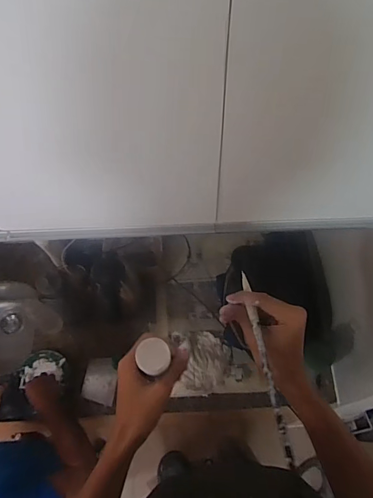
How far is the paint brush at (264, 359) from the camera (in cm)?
44.0
